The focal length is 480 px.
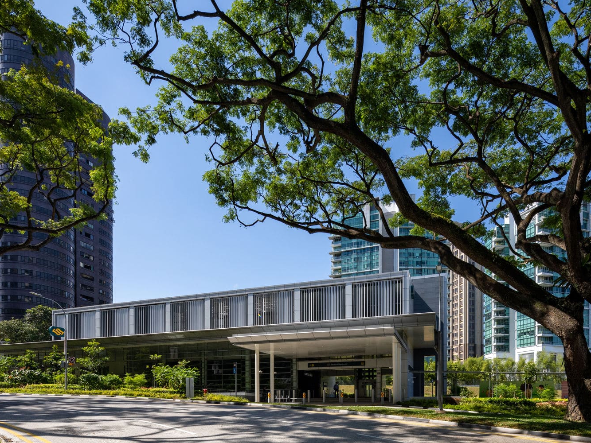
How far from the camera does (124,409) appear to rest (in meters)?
20.1

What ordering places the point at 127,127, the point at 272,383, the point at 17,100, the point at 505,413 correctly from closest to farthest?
the point at 17,100 → the point at 127,127 → the point at 505,413 → the point at 272,383

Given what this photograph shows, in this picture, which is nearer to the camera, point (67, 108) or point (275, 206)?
point (67, 108)

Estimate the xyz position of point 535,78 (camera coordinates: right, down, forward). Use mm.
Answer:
(8038, -4791, 16041)

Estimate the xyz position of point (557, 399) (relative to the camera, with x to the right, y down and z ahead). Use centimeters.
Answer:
(1471, 1000, 2684)

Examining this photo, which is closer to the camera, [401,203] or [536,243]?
[401,203]

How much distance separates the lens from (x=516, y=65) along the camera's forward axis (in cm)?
1561

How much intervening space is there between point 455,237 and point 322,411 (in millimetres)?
11950

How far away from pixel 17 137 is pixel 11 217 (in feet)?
22.5

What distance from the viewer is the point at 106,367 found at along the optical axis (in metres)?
46.4

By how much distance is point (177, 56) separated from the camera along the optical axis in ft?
47.2

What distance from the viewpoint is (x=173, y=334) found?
1576 inches

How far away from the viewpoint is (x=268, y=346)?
29568 millimetres

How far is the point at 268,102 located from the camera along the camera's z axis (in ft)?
45.3

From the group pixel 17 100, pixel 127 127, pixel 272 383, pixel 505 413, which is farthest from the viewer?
pixel 272 383

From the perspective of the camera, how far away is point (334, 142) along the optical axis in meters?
18.8

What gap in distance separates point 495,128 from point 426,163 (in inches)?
125

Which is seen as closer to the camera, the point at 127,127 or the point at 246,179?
the point at 127,127

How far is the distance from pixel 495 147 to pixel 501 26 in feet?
18.6

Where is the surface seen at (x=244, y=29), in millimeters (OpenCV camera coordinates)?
(-1531, -5757, 14319)

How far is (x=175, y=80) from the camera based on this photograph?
46.2 ft

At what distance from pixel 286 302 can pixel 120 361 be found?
1974cm

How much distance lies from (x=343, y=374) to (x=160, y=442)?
29.8 m
